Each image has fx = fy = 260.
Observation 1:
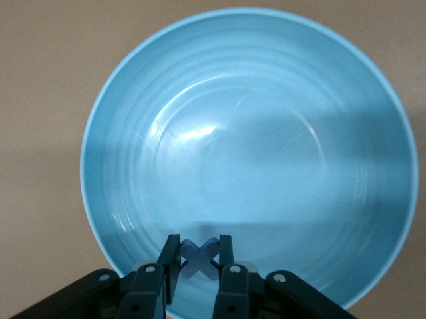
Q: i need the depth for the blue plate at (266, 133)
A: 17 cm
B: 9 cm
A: A
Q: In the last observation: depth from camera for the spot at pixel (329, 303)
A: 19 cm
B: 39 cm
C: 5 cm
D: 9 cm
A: D
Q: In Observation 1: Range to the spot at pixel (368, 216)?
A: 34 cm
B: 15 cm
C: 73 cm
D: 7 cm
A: B
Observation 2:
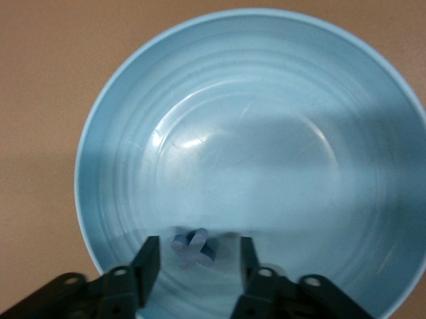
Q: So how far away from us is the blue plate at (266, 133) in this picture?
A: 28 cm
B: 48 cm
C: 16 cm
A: C
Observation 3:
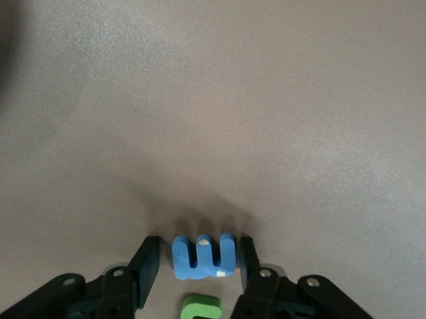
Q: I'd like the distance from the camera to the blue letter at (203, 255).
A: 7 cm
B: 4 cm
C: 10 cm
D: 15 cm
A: D
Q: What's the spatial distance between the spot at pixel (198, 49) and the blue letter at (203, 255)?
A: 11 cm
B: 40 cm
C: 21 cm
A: A
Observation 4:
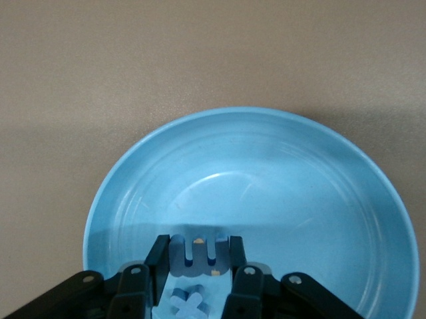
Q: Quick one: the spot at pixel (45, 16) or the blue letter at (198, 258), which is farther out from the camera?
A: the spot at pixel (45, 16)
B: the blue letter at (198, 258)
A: A
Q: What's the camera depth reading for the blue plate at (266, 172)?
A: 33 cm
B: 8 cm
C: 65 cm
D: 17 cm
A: D
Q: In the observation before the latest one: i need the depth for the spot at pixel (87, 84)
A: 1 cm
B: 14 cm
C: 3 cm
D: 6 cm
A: B
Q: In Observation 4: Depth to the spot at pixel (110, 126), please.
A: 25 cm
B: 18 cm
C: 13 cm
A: B
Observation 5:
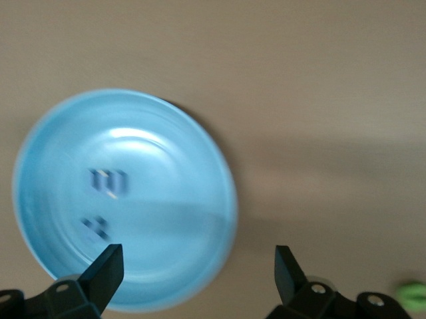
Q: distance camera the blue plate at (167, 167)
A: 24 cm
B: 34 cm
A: A
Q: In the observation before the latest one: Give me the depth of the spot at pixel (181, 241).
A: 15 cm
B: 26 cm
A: A
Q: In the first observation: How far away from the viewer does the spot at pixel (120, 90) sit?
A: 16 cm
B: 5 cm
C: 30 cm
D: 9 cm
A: A
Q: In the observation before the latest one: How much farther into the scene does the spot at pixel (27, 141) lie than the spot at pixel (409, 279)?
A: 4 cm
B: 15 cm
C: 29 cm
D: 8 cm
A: A
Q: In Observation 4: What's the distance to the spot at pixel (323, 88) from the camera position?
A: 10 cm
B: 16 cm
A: B
